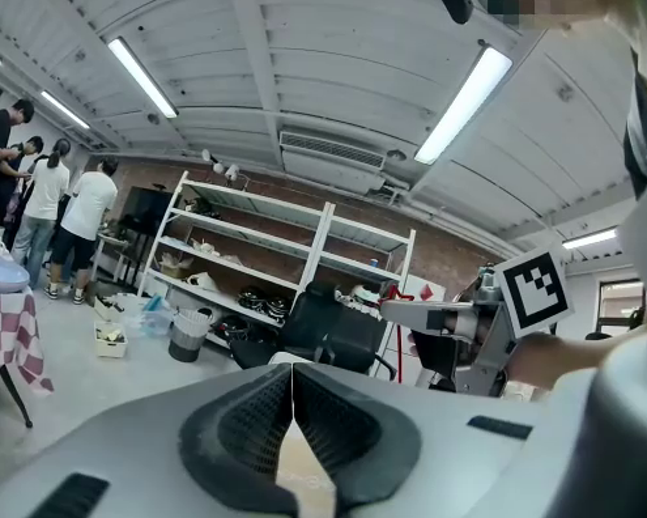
> Depth estimate for point (216, 328), please. (in feet) Roughly is fine.
6 feet
> Estimate depth: point (356, 288). (in feet) Roughly is fine.
7 feet
> How far away does point (150, 228) sit from the point where this was shot? (in feet) Roughly is fine.
7 feet
> Which of point (437, 228) and point (141, 342) is the camera farther from?
Point (437, 228)
> Estimate the camera's range to point (147, 386). (in feet) Roughly is fine.
3 feet
> I want to know how far point (356, 288) is from point (437, 228). (in feet) Roughly is fine.
6 feet
> If you measured straight from point (150, 228) to point (147, 386) with a ruler, what would you get? (in feet) Roughly is fine.
8 feet
